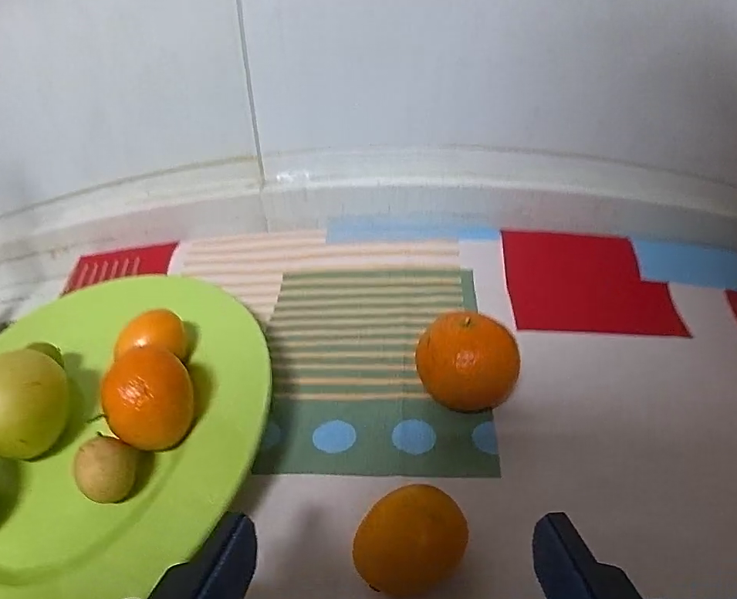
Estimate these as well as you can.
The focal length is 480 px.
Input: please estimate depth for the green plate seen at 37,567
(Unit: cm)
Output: Looks like 12.6 centimetres.
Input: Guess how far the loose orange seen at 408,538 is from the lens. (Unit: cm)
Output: It's roughly 11.7 centimetres from the lens.
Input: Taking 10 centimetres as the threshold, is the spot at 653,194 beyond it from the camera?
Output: yes
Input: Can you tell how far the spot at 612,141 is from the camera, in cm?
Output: Maybe 26.4 centimetres.
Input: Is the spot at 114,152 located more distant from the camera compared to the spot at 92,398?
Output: yes
